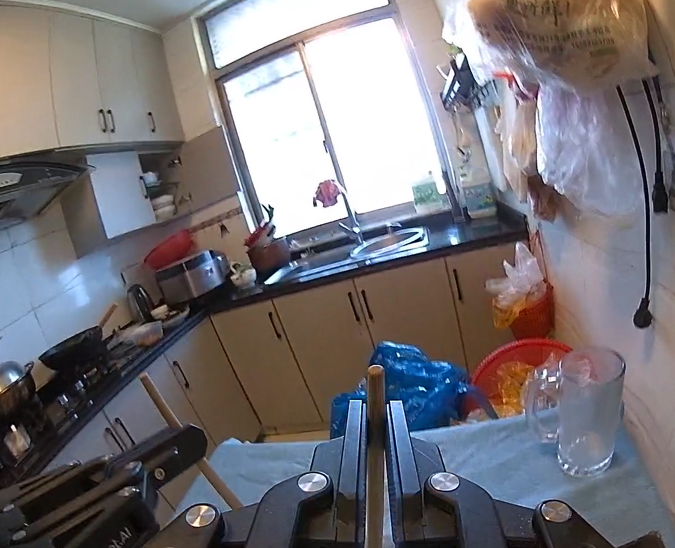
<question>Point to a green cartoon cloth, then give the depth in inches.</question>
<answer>Not in the image.</answer>
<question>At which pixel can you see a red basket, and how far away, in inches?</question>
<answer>column 523, row 364, 32 inches</answer>
